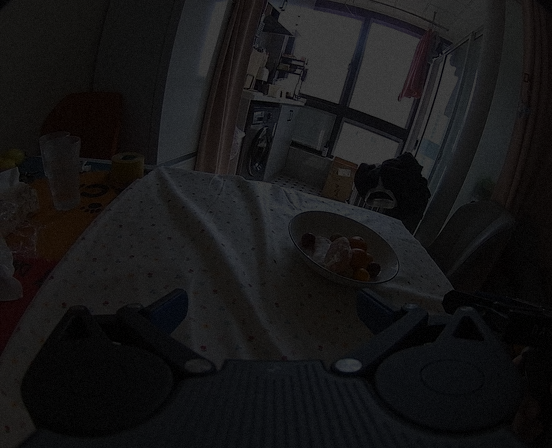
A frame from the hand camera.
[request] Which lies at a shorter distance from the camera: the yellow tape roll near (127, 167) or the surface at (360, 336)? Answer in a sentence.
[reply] Of the yellow tape roll near (127, 167) and the surface at (360, 336), the lower depth value goes to the surface at (360, 336).
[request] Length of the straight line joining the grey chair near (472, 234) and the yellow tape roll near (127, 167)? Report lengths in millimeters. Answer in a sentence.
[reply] The 3D distance between the grey chair near (472, 234) and the yellow tape roll near (127, 167) comes to 1433 mm.
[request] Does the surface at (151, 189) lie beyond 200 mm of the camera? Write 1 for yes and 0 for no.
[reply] 1
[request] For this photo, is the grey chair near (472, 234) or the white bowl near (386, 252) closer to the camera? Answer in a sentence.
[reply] When the grey chair near (472, 234) and the white bowl near (386, 252) are compared by distance to the camera, the closer is the white bowl.
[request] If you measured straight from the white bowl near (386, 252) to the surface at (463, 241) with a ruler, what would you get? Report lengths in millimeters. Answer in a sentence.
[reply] The actual distance between the white bowl near (386, 252) and the surface at (463, 241) is close to 978 mm.
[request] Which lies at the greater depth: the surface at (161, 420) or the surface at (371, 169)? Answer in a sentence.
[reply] Checking the surface at (161, 420) against the surface at (371, 169), the farther from the camera turns out to be the surface at (371, 169).
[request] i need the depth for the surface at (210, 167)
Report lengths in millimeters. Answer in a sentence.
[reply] The distance from the camera to the surface at (210, 167) is 1379 mm.
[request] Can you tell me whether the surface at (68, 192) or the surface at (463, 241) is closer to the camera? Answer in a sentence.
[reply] Between the surface at (463, 241) and the surface at (68, 192), the nearer to the camera turns out to be the surface at (68, 192).
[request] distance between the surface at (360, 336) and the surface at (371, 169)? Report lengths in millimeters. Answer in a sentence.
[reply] From the surface at (360, 336) to the surface at (371, 169) it is 1271 mm.
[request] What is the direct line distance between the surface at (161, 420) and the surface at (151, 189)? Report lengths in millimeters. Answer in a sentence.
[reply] Measured in 3D, the distance from the surface at (161, 420) to the surface at (151, 189) is 523 mm.
